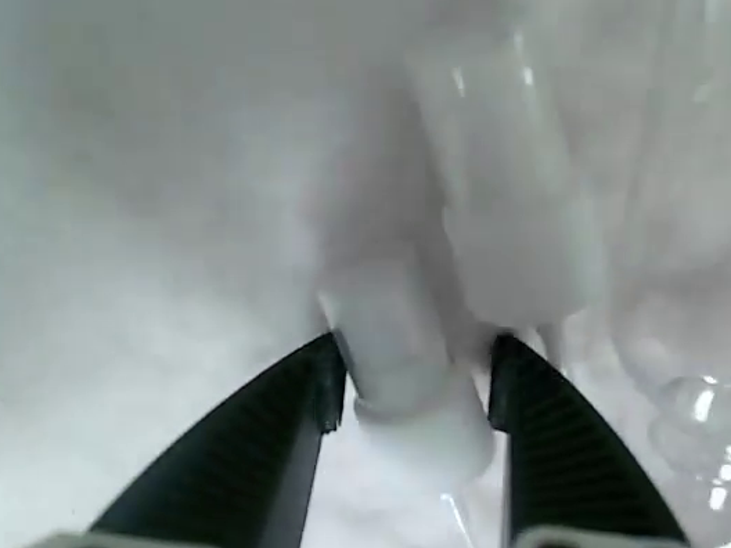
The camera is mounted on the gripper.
Question: Which is closest to the camera between the spot at 686,339 and the spot at 139,512?
Answer: spot at 139,512

Question: Which is closest to the camera between the spot at 666,83 and the spot at 512,334?
Answer: spot at 666,83

Question: How far is the spot at 666,83 away from the spot at 143,147? (in cm) No need to be exact.
Answer: 9

Question: What's the spatial distance between the spot at 704,24 and the spot at 686,339? (in cm) No need to be exact.
Answer: 6

Question: What depth does the camera see the spot at 704,24 at? (in cm) No need to be exact.
Answer: 10

Question: does the spot at 143,147 sit further than 18 centimetres away from the lens
Return a boolean.
Answer: false

